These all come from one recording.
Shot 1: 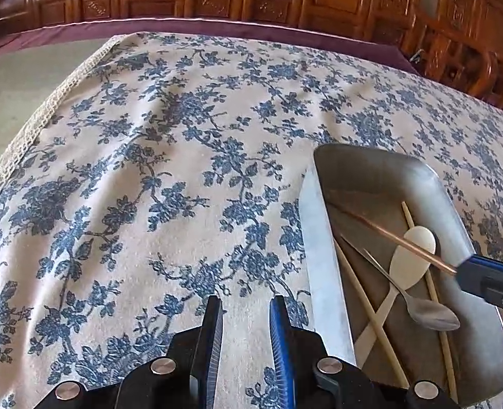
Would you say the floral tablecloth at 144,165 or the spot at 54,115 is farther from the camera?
The spot at 54,115
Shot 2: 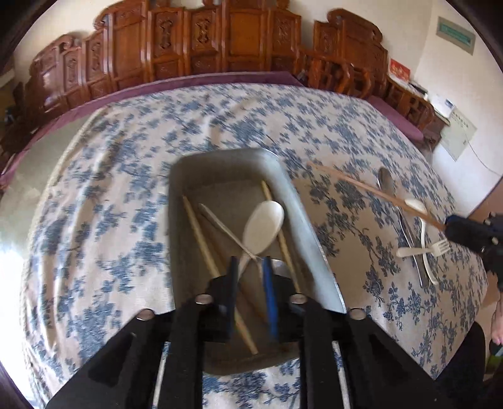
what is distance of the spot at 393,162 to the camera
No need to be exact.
340 mm
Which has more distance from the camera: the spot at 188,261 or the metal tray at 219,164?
The metal tray at 219,164
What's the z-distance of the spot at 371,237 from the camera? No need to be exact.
223 mm
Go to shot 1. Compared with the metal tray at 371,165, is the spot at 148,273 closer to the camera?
Yes
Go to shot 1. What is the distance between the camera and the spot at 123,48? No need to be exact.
484 mm
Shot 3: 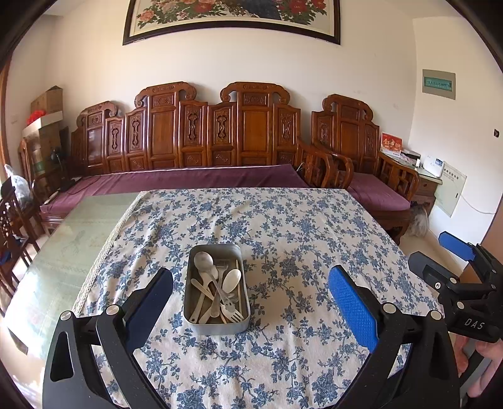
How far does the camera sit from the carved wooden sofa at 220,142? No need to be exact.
1352 mm
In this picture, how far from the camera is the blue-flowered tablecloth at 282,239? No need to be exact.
567 mm
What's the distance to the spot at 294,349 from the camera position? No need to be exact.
295 mm
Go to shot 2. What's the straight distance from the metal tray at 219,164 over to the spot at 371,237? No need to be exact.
218 mm
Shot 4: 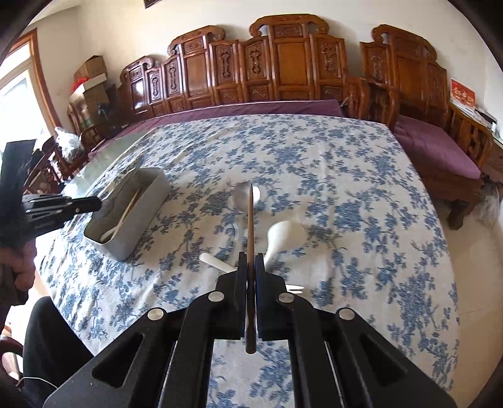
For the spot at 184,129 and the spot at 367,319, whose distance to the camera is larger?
The spot at 184,129
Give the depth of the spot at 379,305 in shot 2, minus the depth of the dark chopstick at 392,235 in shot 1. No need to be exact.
-69 mm
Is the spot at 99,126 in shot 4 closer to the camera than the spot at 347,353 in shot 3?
No
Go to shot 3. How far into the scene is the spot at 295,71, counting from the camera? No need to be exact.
1188 mm
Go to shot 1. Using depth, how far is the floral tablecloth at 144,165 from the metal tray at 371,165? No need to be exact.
205 mm
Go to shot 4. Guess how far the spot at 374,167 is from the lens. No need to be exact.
357 mm
